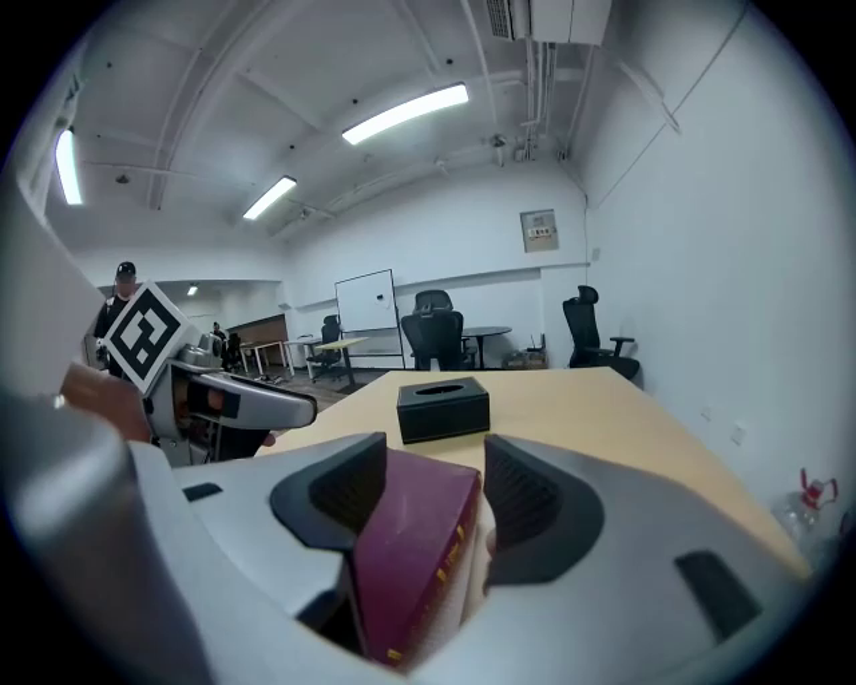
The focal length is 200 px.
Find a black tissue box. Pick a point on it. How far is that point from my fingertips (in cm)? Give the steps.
Where the fingertips would meet: at (423, 431), depth ≈ 10.7 cm
Black tissue box: at (443, 407), depth ≈ 41.3 cm
Forward = object depth - fingertip depth = 41.3 - 10.7 = 30.6 cm
Right of the fingertips ≈ 2.3 cm
Down from the fingertips ≈ 9.7 cm
Total distance = sqrt(forward^2 + right^2 + down^2) = sqrt(30.6^2 + 2.3^2 + 9.7^2) = 32.2 cm
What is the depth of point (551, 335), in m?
2.468
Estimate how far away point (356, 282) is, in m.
3.097
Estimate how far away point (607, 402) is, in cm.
44.4
